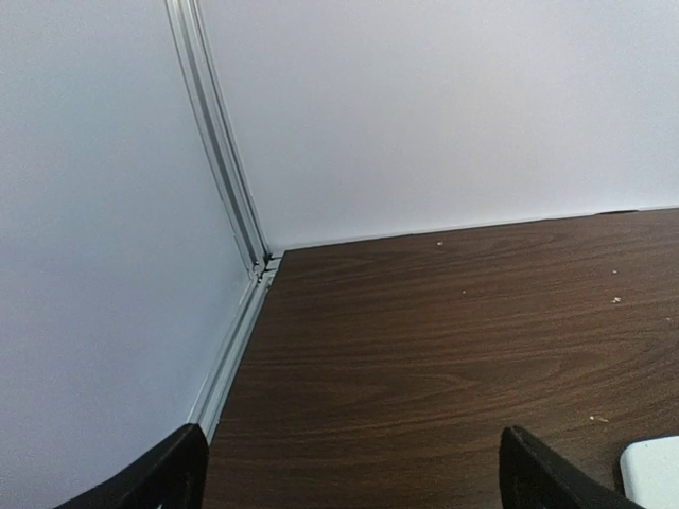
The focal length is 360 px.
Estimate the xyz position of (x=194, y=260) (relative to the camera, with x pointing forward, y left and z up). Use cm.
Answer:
(36.2, 16.6, 0.5)

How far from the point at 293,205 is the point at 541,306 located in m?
0.33

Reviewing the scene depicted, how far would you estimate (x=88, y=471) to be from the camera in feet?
0.54

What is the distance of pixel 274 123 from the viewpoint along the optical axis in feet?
1.37

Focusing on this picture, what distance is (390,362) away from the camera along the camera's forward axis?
0.28 meters

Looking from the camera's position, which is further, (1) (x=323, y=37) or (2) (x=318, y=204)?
(2) (x=318, y=204)

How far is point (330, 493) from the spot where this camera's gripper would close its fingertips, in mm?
131

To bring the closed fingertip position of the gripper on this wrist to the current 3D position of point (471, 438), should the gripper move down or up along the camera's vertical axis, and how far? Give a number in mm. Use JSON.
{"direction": "down", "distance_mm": 60}

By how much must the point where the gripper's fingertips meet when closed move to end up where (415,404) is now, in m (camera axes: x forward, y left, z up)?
(0.144, -0.046, -0.046)

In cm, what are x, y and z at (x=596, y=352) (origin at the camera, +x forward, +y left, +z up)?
(23.3, -19.9, -7.0)

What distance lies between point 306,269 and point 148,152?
0.727 feet

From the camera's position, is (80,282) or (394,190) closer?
(80,282)

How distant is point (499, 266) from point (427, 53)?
25.7cm

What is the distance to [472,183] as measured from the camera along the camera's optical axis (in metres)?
0.43

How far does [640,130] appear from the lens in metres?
0.36

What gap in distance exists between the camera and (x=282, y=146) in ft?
1.42

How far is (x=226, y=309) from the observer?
1.358 ft

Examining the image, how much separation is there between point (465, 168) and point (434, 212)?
0.07m

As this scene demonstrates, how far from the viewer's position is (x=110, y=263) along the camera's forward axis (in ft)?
0.77

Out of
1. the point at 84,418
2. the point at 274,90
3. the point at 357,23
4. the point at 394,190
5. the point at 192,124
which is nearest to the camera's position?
the point at 84,418

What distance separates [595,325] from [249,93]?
1.482 ft

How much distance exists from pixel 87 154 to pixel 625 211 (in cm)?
62.3

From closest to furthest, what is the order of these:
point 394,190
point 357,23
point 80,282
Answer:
point 80,282
point 357,23
point 394,190

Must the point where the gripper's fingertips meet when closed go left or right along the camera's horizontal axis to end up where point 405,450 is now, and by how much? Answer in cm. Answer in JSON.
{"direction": "right", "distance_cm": 3.6}

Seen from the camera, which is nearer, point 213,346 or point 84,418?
point 84,418

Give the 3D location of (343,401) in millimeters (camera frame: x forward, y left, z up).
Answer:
(252, 4, -101)

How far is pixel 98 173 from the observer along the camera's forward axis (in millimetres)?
226
